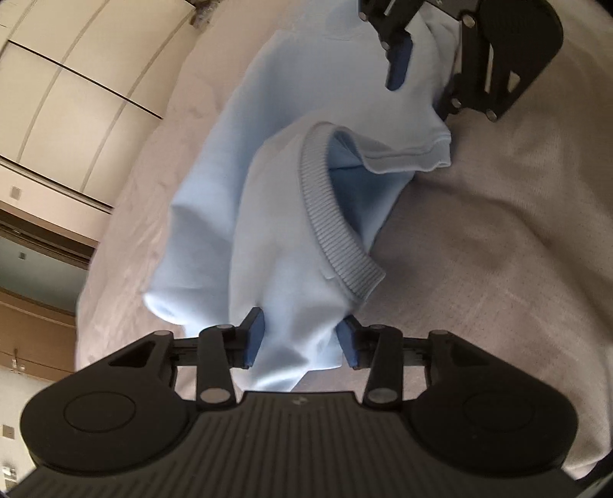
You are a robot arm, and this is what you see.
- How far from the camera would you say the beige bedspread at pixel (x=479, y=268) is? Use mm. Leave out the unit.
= 144
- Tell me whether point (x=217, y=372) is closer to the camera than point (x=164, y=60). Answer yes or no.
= Yes.
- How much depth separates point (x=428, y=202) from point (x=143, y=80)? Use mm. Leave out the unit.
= 1138
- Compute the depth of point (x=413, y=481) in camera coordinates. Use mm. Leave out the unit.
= 36
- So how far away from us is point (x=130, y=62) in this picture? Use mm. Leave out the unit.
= 1204
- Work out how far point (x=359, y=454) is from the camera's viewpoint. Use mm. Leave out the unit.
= 45
